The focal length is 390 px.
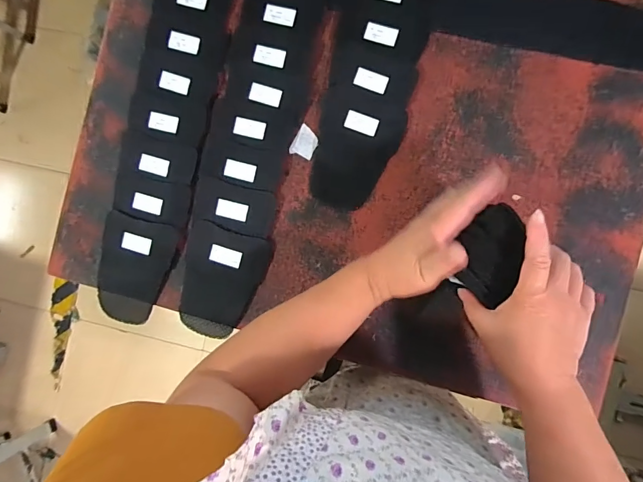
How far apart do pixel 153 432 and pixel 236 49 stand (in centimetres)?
44.0

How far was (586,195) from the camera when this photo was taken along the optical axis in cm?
45.7

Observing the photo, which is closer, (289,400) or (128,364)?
(289,400)

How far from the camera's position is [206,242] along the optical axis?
0.499 meters

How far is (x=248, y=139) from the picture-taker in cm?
49.1

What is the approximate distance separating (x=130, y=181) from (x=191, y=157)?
85 millimetres

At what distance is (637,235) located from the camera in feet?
1.474

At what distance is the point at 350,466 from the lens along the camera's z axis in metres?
0.265

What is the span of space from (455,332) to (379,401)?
120mm

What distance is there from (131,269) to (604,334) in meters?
0.572

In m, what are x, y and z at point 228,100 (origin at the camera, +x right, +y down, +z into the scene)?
(-0.118, -0.177, 0.496)

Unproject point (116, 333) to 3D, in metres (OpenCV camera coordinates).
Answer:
(-0.743, 0.335, 1.427)

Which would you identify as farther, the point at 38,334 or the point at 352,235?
the point at 38,334

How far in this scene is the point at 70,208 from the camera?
523 millimetres

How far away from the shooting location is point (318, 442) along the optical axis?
28.3 cm

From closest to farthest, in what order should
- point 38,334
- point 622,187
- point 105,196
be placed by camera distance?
1. point 622,187
2. point 105,196
3. point 38,334

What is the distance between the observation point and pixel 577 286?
0.362 meters

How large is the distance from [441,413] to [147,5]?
0.630 m

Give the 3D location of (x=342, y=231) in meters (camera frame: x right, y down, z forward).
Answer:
(0.026, -0.012, 0.489)

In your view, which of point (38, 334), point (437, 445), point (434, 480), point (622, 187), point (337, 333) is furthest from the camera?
point (38, 334)

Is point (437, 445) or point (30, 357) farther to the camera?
point (30, 357)

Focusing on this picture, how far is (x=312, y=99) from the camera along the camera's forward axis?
1.613ft

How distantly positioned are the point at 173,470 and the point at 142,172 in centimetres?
36.9
